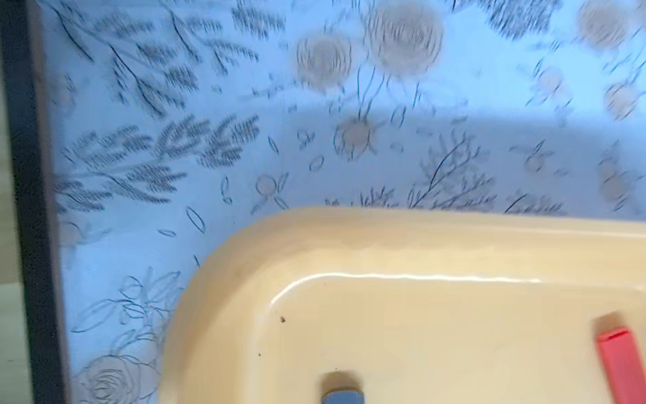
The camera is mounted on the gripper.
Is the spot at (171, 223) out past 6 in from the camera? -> yep
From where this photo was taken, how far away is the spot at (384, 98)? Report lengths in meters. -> 0.220
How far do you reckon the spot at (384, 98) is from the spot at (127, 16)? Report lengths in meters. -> 0.119
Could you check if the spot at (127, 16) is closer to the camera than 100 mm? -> nope
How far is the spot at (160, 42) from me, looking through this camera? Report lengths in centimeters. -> 22.7
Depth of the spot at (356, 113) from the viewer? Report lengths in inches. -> 8.6
